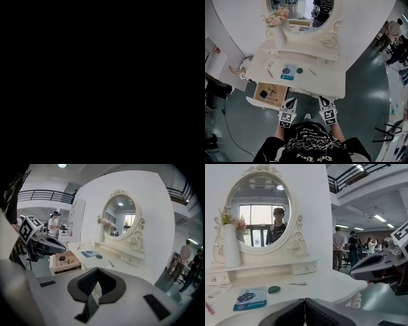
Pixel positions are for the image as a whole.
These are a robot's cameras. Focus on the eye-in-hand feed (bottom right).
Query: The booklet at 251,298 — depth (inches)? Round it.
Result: approx. 9in
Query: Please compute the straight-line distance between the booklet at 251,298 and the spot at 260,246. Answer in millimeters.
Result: approx. 360mm
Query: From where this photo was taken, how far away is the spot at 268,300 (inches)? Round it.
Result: approx. 9in
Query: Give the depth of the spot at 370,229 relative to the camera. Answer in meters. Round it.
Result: approx. 5.18m
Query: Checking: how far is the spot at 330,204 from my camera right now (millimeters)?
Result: approx. 832mm
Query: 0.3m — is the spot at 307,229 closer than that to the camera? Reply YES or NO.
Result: NO
